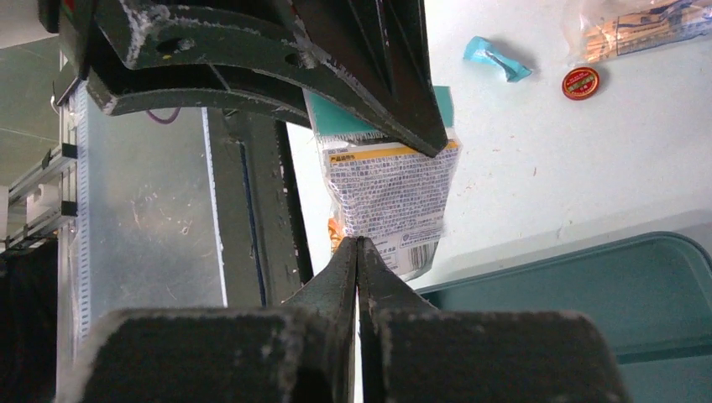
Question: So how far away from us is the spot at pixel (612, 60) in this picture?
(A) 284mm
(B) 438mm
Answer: A

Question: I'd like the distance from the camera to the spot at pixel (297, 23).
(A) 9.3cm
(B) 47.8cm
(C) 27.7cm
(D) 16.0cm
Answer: A

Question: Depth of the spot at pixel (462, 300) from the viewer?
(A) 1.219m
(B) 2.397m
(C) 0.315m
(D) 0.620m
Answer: C

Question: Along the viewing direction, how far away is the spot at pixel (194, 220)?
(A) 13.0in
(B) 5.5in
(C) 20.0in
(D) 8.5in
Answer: C

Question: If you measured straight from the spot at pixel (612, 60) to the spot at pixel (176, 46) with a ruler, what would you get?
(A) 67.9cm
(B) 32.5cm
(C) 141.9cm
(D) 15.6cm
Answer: B

